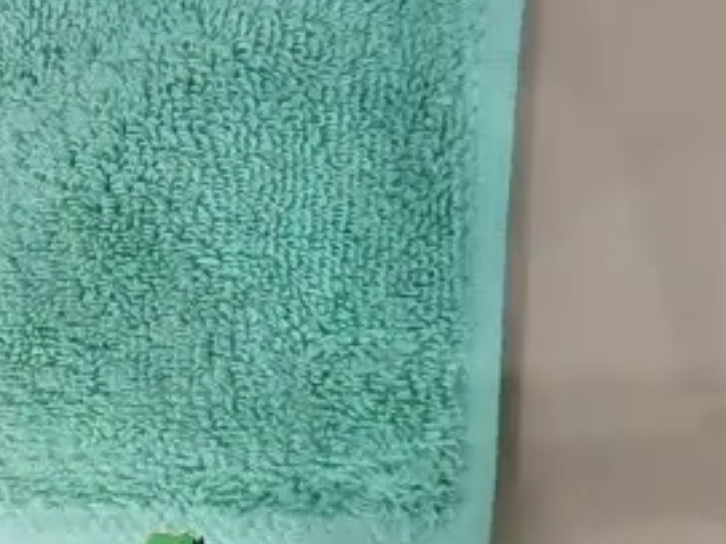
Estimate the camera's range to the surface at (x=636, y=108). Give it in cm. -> It's roughly 14.3 centimetres from the lens.
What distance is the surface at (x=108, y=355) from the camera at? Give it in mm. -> Around 166 millimetres.
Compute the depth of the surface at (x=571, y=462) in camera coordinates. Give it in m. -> 0.162 metres, roughly.
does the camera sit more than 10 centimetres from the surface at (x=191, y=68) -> Yes.
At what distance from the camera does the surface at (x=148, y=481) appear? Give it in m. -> 0.173 metres, roughly.
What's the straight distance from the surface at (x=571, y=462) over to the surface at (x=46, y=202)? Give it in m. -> They're about 0.099 metres apart.
